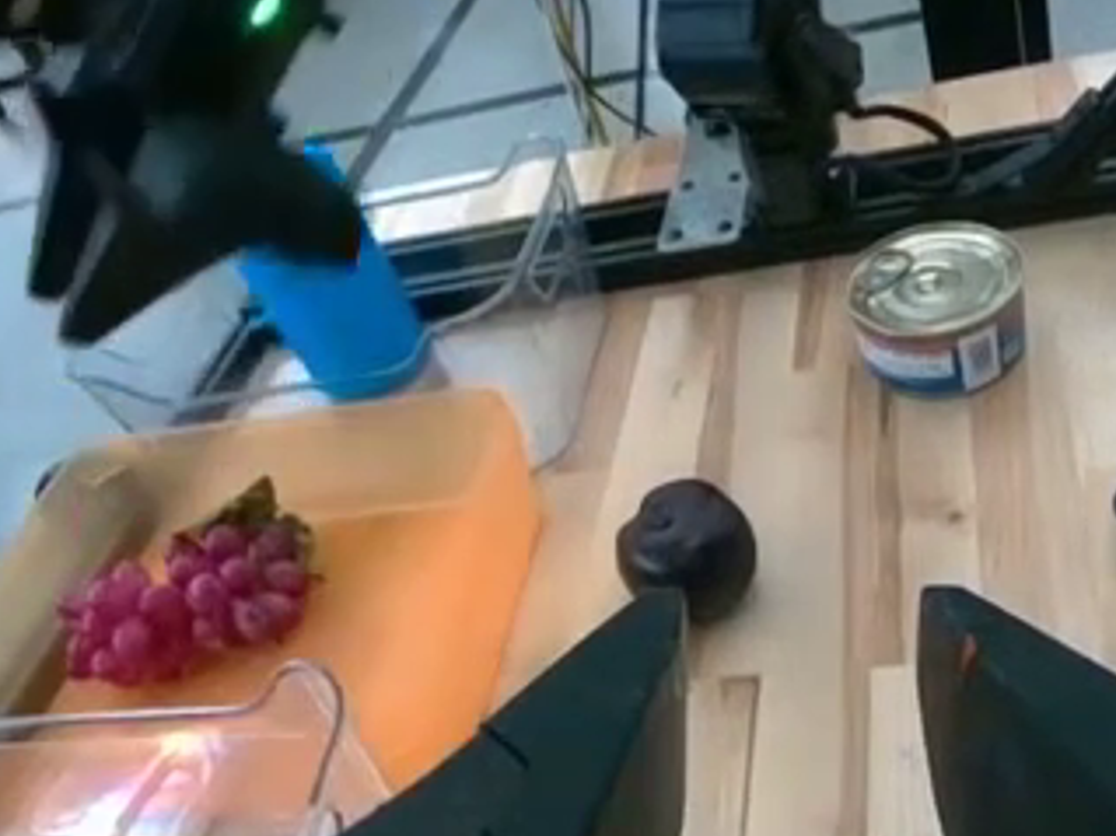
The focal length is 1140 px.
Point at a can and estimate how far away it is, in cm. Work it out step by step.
Location: (942, 274)
Edges: (851, 309), (1023, 309)
Span in pixels = 1023 - 851 = 172 px
Physical span: about 7.9 cm
Depth = focal length * physical span / span in pixels = 1140 * 7.9 / 172 = 52.4 cm
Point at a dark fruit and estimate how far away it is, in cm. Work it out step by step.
Location: (683, 540)
Edges: (633, 517), (751, 579)
Span in pixels = sqrt((751 - 633)^2 + (579 - 517)^2) = 133 px
Physical span: about 5.4 cm
Depth = focal length * physical span / span in pixels = 1140 * 5.4 / 133 = 46.3 cm
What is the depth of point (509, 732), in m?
0.074
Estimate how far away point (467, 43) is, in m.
3.608
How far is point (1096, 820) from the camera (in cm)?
6.9
